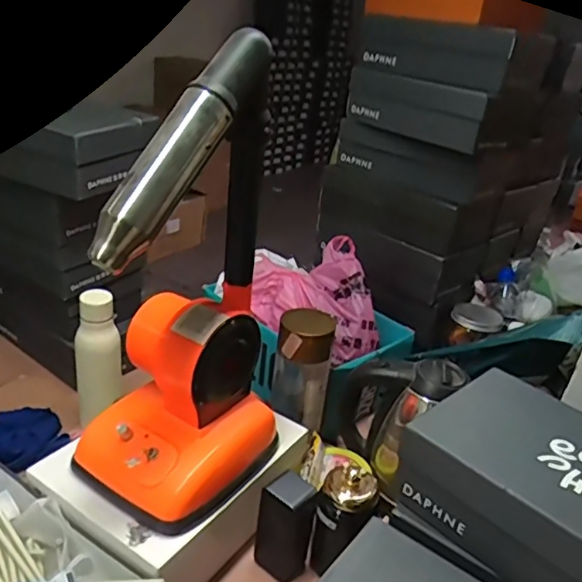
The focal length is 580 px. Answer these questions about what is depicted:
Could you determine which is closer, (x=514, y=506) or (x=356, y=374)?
(x=514, y=506)

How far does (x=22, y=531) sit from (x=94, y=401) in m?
0.26

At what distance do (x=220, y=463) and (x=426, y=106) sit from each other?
638 millimetres

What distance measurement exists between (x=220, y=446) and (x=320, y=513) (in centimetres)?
14.5

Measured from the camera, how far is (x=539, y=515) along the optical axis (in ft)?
1.64

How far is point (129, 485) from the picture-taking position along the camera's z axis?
65.7cm

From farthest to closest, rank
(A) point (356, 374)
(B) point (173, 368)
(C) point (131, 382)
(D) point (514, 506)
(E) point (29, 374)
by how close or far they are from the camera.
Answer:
1. (E) point (29, 374)
2. (C) point (131, 382)
3. (A) point (356, 374)
4. (B) point (173, 368)
5. (D) point (514, 506)

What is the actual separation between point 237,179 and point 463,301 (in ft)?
2.08

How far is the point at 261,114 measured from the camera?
0.61 meters

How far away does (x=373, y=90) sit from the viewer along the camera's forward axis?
103.0 centimetres

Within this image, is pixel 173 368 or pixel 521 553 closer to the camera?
pixel 521 553

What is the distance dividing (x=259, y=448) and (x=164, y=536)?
0.16 m

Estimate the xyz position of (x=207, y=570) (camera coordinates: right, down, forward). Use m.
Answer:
(-0.105, 0.354, 0.738)

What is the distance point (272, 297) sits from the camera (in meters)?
1.04

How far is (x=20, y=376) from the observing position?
103.6 centimetres

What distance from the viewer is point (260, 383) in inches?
41.16

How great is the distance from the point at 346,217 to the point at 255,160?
1.692ft

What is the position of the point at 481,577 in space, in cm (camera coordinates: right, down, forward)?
(17.8, 26.9, 54.7)

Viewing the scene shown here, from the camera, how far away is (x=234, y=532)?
0.77 meters

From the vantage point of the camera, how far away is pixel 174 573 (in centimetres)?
71.9

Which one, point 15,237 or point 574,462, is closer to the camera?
point 574,462

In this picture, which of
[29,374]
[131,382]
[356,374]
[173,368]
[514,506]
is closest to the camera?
[514,506]

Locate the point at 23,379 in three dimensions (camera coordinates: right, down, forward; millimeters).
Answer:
(-472, 157, 1031)
